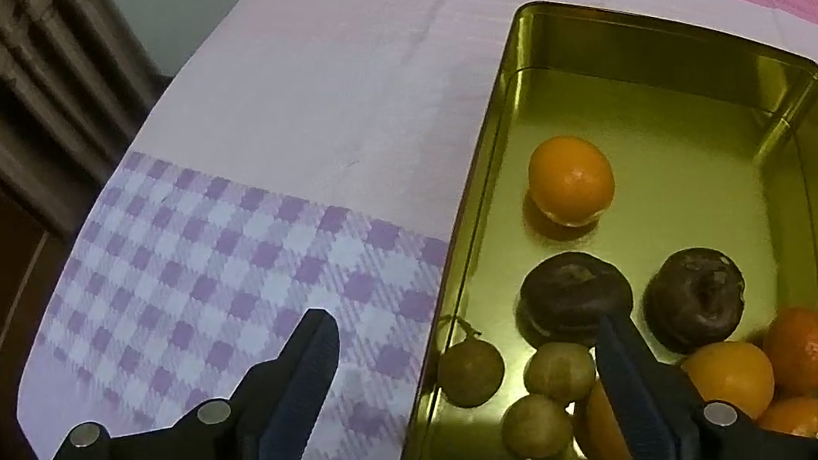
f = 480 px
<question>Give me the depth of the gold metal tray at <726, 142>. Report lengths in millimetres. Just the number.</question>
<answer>228</answer>
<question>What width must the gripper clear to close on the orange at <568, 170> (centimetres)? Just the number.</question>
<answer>3.6</answer>
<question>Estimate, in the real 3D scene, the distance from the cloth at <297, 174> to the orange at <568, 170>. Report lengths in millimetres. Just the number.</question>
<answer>134</answer>
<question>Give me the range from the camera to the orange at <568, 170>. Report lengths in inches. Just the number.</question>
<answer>7.5</answer>
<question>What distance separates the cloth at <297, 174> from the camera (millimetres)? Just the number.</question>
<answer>233</answer>
